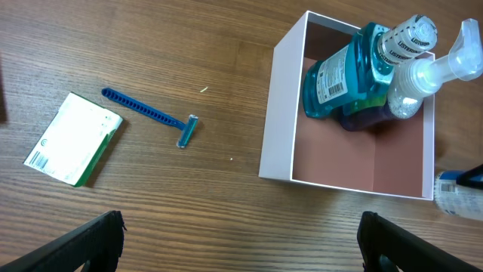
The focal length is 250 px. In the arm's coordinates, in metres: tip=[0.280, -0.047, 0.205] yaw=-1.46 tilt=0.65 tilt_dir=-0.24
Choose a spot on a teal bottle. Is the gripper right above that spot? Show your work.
Teal bottle: pixel (348, 78)
Going straight down, the gripper lands at: (194, 188)
Gap right in the image ≈ 0.148 m
Gap up in the image ≈ 0.120 m
Image right, in the arm's axes = (cos(yaw), sin(yaw)) = (cos(-1.46), sin(-1.46)) = (0.111, -0.994)
Image up, in the arm's axes = (-sin(yaw), cos(yaw)) = (0.994, 0.111)
Move = gap right · image right + gap up · image up = 0.148 · (0.111, -0.994) + 0.120 · (0.994, 0.111) = (0.136, -0.134) m
Goal = tip + move = (0.280, -0.047) + (0.136, -0.134) = (0.416, -0.181) m
Length of the move = √(0.136² + (-0.134)²) = 0.191 m
Lined up (within 0.02 m)? 0.191 ≥ 0.02, so no
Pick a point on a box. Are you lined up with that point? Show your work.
Box: pixel (378, 162)
Going straight down, the gripper lands at: (194, 188)
Gap right in the image ≈ 0.275 m
Gap up in the image ≈ 0.038 m
Image right, in the arm's axes = (cos(yaw), sin(yaw)) = (cos(-1.46), sin(-1.46)) = (0.111, -0.994)
Image up, in the arm's axes = (-sin(yaw), cos(yaw)) = (0.994, 0.111)
Move = gap right · image right + gap up · image up = 0.275 · (0.111, -0.994) + 0.038 · (0.994, 0.111) = (0.068, -0.269) m
Goal = tip + move = (0.280, -0.047) + (0.068, -0.269) = (0.348, -0.316) m
Length of the move = √(0.068² + (-0.269)²) = 0.277 m
Lined up (within 0.02 m)? 0.277 ≥ 0.02, so no
